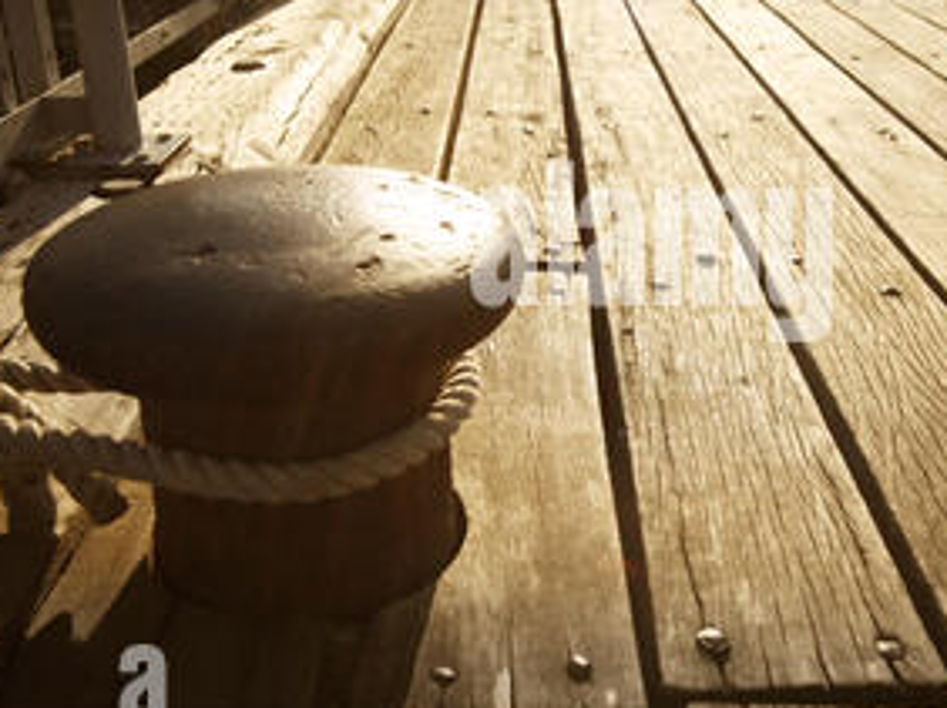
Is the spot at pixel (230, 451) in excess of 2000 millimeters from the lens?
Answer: No
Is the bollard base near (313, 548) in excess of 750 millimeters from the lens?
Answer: Yes
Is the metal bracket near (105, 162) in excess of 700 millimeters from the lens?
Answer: Yes
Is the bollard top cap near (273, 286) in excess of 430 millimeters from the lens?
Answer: Yes
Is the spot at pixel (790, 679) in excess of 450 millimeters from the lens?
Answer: Yes
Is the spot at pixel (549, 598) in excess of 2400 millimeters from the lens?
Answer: No
